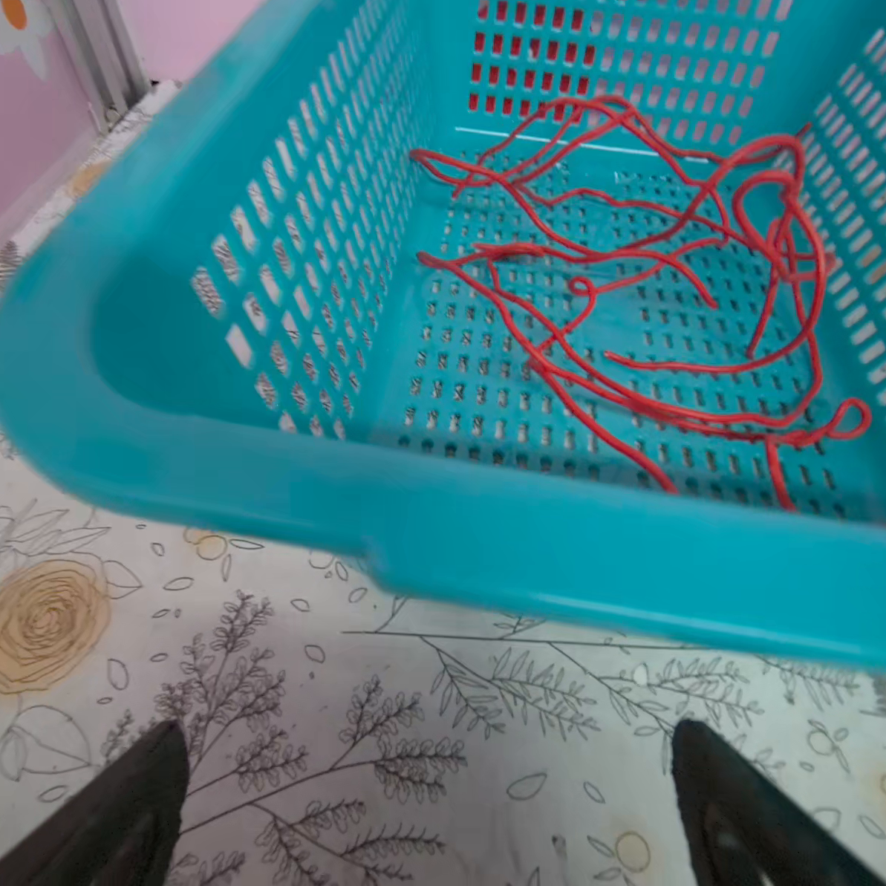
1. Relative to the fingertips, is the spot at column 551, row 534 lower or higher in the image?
In the image, the spot at column 551, row 534 appears higher than the fingertips.
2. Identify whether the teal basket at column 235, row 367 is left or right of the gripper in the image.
Relative to the gripper, the teal basket at column 235, row 367 is on the left.
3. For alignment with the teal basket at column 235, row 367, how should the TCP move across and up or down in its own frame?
The in-plane displacement from the gripper axis to the teal basket at column 235, row 367 amounts to 4.3 centimetres left and 5.5 centimetres up.
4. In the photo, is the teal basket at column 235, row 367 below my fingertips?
No.
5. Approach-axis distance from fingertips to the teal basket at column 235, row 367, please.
In the pointing direction, the distance still to close between the jaws and the teal basket at column 235, row 367 is 4.8 centimetres.
